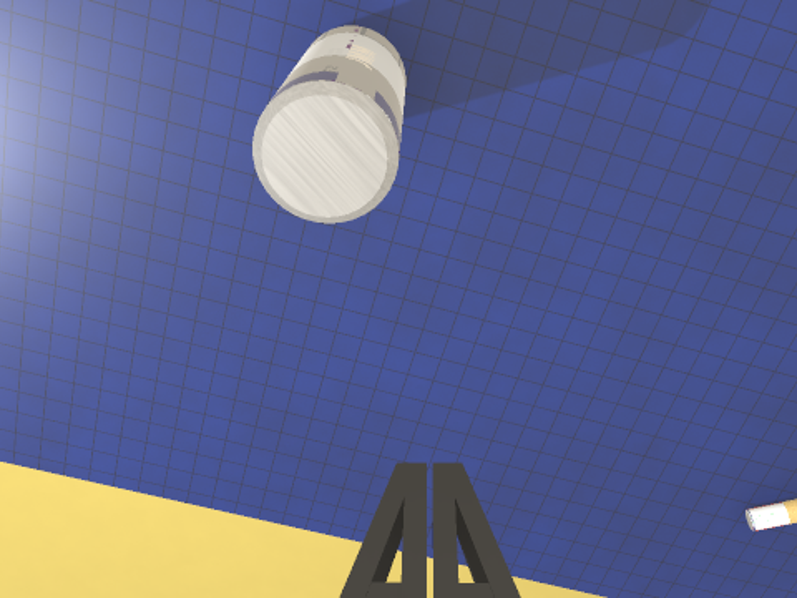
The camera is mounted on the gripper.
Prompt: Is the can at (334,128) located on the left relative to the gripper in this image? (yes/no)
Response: Yes

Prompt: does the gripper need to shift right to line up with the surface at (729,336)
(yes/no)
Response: Yes

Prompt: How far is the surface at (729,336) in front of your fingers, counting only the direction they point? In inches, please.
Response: The surface at (729,336) is 12.7 in ahead.

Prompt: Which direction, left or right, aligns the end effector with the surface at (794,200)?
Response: Pretty sure it's right.

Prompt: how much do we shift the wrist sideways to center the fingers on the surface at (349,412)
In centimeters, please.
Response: Approximately 4.7 cm left.

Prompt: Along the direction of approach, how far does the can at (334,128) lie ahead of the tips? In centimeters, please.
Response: Roughly 19.3 cm.

